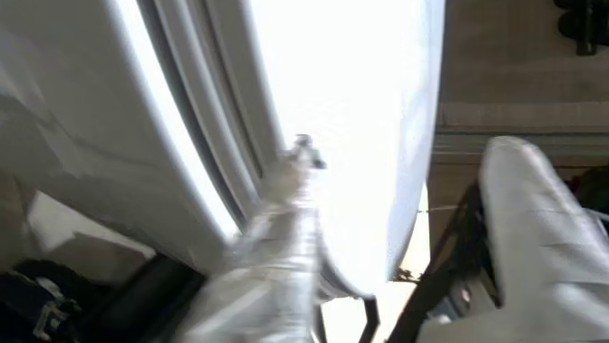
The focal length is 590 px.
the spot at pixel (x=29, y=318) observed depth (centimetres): 47.8
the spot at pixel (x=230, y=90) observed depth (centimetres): 21.2
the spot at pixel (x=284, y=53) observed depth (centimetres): 21.5
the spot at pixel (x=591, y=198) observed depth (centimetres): 64.2
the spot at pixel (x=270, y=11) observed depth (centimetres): 20.6
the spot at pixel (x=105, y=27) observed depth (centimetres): 19.8
